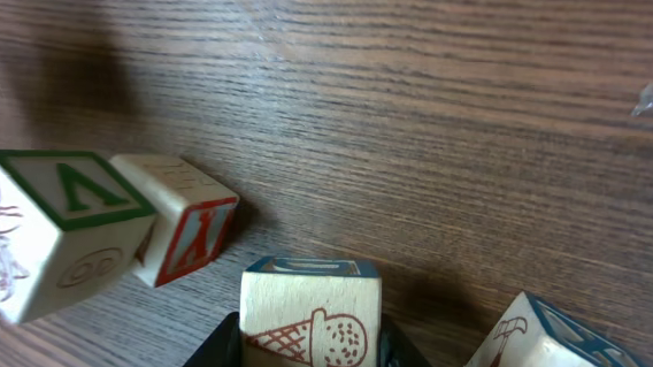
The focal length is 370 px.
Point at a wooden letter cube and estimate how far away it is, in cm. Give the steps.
Location: (309, 298)
Edges: (240, 329), (378, 329)
Size in pixels = 378 - 240 = 138 px
True size ~ 2.9 cm
Distance = focal length * true size / size in pixels = 370 * 2.9 / 138 = 7.8 cm
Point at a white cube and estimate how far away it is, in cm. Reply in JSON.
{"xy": [54, 219], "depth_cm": 7.9}
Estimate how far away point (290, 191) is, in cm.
12.4
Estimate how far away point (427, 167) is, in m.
0.107
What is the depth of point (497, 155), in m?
0.100
